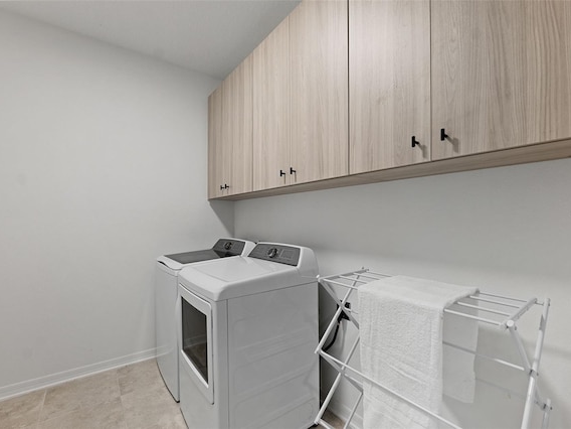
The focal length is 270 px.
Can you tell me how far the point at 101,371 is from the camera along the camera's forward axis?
2.08 metres

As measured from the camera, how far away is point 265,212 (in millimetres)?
2324

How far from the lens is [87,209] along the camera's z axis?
2.04m

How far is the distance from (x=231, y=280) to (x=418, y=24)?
1.24 m

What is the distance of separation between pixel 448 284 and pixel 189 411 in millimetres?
1483

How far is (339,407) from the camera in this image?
161 centimetres

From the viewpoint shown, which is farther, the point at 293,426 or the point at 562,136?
the point at 293,426

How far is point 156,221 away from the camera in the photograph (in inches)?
91.3

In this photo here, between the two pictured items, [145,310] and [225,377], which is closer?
[225,377]

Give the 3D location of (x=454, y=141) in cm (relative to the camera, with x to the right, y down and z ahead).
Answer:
(52, -22, 83)

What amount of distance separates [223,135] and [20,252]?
1.61 metres

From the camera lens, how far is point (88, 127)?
204cm

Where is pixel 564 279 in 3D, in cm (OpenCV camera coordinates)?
(91, 21, 88)

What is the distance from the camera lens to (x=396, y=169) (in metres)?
1.05

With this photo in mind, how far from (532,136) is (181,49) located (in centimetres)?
239

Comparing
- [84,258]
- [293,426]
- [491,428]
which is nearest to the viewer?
[491,428]

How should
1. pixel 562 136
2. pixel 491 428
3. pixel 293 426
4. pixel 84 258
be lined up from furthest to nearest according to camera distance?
pixel 84 258, pixel 293 426, pixel 491 428, pixel 562 136

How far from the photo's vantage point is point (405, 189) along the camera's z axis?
1333 mm

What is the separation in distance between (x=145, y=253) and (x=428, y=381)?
217 centimetres

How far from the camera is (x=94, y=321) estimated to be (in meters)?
2.07

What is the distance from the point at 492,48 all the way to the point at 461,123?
20cm

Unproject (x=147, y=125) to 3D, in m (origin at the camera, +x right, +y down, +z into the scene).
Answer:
(-1.16, -0.75, 2.28)

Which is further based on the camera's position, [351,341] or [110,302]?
[110,302]
